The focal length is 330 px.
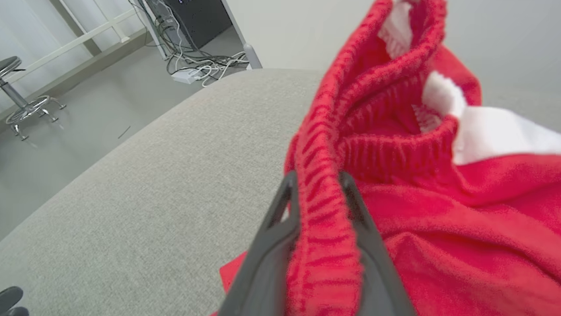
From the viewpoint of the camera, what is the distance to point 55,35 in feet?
7.796

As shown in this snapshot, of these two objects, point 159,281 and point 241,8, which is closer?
point 159,281

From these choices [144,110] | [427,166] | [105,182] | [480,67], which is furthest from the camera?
[144,110]

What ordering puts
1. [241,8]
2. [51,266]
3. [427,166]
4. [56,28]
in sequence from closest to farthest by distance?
[427,166]
[51,266]
[241,8]
[56,28]

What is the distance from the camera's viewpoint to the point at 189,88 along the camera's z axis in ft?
5.275

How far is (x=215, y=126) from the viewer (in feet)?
1.316

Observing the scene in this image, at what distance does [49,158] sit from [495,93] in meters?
1.905

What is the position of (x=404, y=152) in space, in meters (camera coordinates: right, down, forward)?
(0.047, -0.002, 0.118)

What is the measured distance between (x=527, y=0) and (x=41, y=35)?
2.792 metres

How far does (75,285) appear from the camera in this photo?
0.277 m

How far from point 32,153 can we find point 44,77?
2.676ft

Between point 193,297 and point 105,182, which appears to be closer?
point 193,297

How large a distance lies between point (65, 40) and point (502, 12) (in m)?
2.750

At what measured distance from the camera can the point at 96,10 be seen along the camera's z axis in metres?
2.430

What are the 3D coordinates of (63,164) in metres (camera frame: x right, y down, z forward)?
(-0.966, 0.028, 1.552)

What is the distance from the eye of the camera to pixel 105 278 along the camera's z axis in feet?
0.873

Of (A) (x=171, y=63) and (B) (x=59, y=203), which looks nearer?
(B) (x=59, y=203)

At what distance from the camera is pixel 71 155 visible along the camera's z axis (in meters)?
1.594

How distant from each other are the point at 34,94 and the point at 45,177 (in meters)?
1.100

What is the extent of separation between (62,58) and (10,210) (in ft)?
4.563

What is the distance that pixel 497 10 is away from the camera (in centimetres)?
43.5

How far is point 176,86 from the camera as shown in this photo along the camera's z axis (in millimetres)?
1704

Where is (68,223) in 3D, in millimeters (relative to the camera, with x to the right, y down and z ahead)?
(-223, 69, 363)
